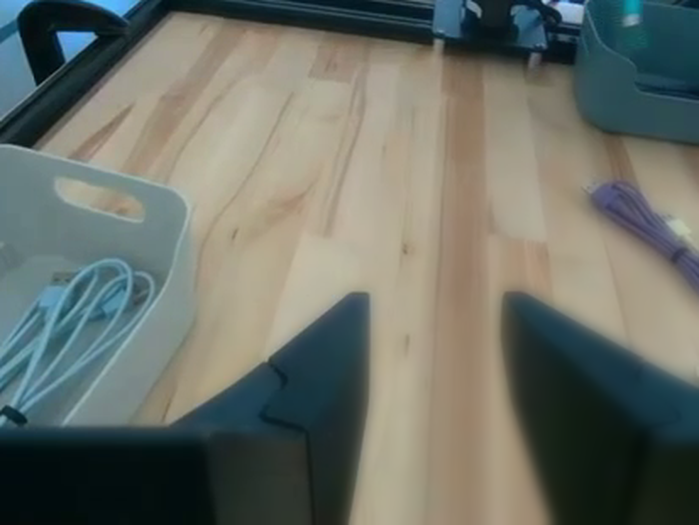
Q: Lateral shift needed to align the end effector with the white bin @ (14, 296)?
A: left by 23.6 cm
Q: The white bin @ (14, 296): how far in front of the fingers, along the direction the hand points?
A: 19.4 cm
